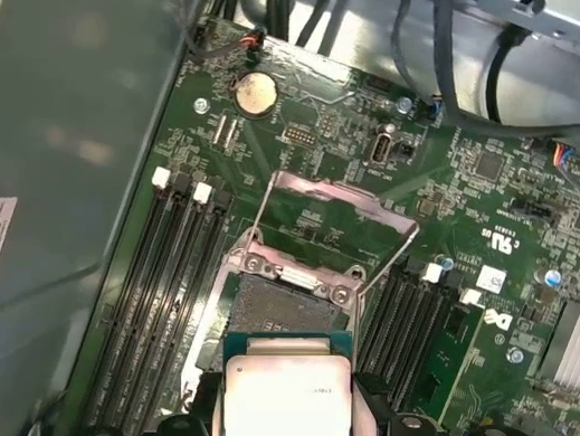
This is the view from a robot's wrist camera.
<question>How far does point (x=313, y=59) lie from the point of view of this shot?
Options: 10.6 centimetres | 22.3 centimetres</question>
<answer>22.3 centimetres</answer>
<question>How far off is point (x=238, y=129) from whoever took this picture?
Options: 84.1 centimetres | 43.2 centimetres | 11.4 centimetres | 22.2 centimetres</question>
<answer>22.2 centimetres</answer>
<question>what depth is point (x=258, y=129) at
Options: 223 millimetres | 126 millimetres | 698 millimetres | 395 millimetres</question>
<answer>223 millimetres</answer>
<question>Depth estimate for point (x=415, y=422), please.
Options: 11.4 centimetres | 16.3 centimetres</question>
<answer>11.4 centimetres</answer>
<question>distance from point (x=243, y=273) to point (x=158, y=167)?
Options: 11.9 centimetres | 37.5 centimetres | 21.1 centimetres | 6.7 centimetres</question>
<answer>6.7 centimetres</answer>
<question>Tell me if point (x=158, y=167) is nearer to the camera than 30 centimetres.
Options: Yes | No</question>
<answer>Yes</answer>
